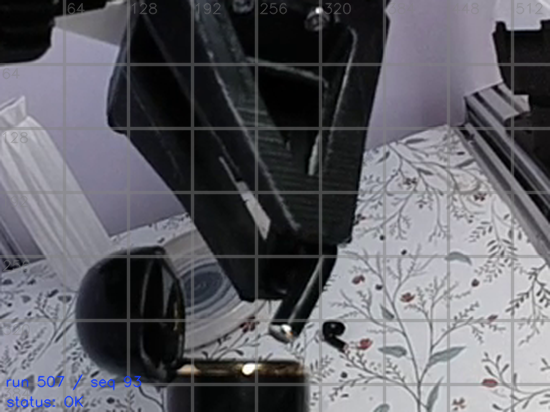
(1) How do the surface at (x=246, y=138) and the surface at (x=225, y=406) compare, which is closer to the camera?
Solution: the surface at (x=225, y=406)
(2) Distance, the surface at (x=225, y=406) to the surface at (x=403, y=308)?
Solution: 38.7 centimetres
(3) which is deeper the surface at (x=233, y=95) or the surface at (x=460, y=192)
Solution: the surface at (x=460, y=192)
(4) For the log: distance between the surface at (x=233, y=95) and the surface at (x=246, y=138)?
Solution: 1.1 centimetres
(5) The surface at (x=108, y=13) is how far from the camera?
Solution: 16.1 centimetres
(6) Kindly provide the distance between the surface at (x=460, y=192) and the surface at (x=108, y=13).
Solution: 45.2 centimetres
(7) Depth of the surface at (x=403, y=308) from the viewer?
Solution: 44.0 centimetres
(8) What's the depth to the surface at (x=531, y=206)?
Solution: 48.0 centimetres
